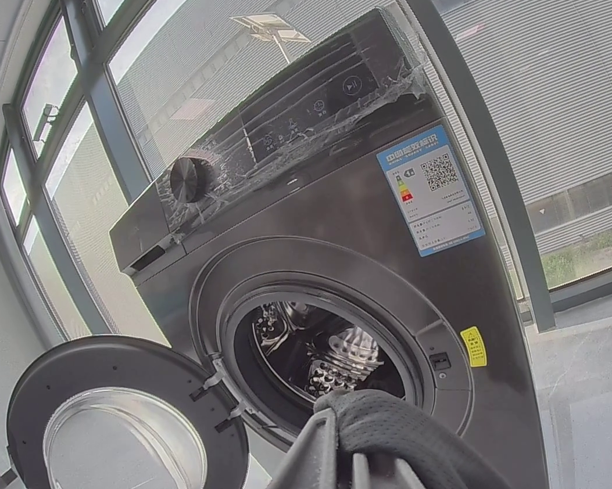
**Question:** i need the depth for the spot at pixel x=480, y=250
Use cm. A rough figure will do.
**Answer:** 26

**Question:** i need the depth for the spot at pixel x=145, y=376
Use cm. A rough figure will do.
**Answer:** 45

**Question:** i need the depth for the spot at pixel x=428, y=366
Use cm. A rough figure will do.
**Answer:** 33

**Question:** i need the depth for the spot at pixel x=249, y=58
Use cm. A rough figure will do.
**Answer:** 111

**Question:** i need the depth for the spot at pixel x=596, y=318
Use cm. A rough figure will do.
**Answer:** 69

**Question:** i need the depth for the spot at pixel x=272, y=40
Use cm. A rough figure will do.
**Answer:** 104

